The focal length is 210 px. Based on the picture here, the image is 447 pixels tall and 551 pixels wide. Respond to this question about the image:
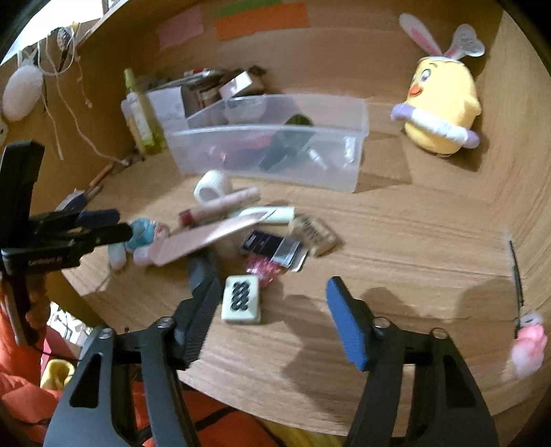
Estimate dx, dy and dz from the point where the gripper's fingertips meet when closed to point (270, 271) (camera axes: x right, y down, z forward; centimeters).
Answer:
(-0.2, -0.3, 3.6)

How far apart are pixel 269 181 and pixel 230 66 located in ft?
1.15

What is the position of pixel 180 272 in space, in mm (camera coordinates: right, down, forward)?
(-84, 41, 181)

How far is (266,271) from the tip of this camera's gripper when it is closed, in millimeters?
37

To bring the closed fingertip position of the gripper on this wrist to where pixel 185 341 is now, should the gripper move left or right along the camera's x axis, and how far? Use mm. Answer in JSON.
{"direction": "left", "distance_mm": 32}

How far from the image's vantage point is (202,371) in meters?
0.12

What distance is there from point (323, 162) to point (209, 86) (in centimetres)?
31.3

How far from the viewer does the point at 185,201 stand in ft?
0.85

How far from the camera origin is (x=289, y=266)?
16.8 cm

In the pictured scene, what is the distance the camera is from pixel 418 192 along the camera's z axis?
21.3 centimetres

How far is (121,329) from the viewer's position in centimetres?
14.2

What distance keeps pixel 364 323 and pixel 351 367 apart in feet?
0.22

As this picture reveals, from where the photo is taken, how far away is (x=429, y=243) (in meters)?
0.16

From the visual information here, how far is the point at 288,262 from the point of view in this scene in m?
0.17

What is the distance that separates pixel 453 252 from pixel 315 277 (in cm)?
14.3

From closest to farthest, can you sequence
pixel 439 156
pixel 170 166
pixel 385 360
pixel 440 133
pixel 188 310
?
pixel 385 360 → pixel 188 310 → pixel 440 133 → pixel 439 156 → pixel 170 166

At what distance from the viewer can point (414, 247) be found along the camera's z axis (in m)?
0.16

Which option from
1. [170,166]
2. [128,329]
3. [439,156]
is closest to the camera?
[128,329]

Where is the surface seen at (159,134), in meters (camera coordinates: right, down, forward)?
(-0.253, -0.212, 0.400)

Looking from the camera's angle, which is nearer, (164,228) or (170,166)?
(164,228)

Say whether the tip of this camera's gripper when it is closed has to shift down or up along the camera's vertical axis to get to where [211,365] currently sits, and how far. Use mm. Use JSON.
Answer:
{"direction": "down", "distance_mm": 59}

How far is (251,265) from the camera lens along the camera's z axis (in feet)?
0.56

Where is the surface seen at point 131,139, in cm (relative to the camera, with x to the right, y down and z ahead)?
(-38.9, -24.8, 45.7)

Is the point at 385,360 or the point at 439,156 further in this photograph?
the point at 439,156

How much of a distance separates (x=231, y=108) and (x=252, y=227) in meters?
0.28

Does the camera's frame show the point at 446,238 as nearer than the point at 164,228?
Yes

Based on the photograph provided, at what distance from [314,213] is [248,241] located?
0.07 metres
